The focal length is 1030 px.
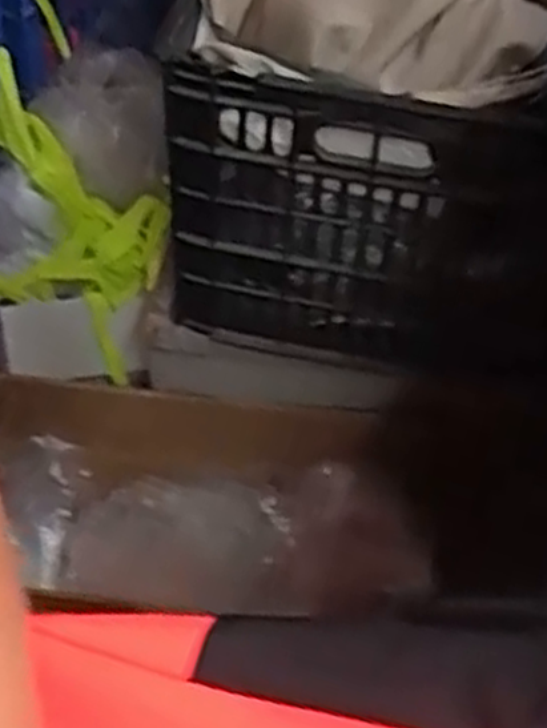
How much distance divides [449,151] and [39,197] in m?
0.503

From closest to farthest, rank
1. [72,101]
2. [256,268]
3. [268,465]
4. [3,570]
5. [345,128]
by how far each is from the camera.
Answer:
1. [3,570]
2. [345,128]
3. [256,268]
4. [268,465]
5. [72,101]

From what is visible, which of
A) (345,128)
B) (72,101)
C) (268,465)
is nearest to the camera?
(345,128)

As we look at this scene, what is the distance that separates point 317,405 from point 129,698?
2.094ft

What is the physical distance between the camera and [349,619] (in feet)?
1.247

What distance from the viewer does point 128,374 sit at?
1.080m

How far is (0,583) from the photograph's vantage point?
337mm

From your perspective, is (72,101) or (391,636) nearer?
(391,636)

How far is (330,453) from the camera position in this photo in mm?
1002

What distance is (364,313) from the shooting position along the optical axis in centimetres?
85.8

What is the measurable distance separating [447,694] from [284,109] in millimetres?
475

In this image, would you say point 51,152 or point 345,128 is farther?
point 51,152

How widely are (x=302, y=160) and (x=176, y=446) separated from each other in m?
0.406

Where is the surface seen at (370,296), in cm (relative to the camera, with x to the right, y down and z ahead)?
(8.0, -5.6, 83.7)

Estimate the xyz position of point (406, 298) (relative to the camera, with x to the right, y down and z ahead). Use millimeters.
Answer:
(108, -53, 829)

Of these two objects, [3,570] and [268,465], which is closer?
[3,570]

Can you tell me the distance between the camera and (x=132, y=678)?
360 mm

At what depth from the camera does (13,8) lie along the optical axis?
143.8cm

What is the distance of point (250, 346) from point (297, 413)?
0.393ft

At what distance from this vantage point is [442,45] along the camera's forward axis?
73.7 centimetres

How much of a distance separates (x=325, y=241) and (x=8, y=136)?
0.452 meters

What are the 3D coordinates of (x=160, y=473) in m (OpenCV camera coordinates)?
(-0.116, 0.112, 1.073)

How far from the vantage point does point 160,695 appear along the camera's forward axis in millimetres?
355
